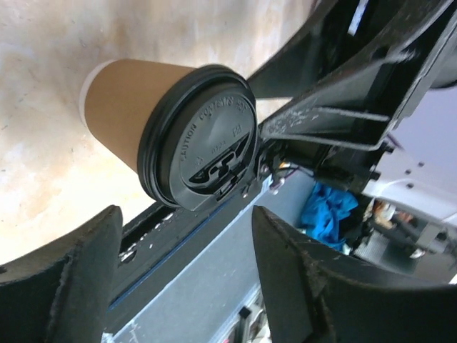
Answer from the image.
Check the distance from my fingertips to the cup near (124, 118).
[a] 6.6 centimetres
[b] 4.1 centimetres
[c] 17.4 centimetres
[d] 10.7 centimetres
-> a
